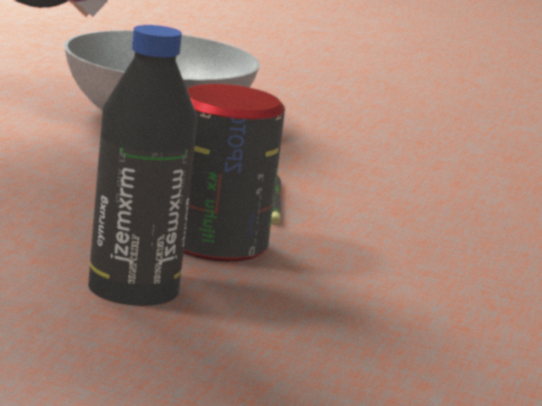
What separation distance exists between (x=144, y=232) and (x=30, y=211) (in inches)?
7.24

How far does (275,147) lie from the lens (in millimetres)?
1027

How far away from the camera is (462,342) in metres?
0.95

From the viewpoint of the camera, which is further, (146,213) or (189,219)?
(189,219)

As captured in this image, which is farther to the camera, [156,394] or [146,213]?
[146,213]

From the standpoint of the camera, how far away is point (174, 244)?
947mm

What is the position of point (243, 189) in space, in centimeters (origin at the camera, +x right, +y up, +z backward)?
(-1.9, 1.0, -101.8)

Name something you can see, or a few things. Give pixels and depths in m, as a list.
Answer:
- pencil (277, 203): 1.148 m

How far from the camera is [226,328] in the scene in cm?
93.0

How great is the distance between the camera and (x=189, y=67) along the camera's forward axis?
1415mm

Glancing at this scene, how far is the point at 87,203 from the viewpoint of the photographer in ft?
3.67

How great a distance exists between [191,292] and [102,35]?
0.48 meters

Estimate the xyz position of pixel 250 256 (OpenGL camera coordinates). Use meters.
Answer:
(-0.014, -0.037, -1.041)

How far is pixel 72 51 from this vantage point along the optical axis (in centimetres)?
134.8

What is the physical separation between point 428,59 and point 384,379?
0.88 meters

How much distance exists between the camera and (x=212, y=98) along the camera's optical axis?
1.02 m

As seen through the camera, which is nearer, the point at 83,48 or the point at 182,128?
the point at 182,128

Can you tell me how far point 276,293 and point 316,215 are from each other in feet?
0.56
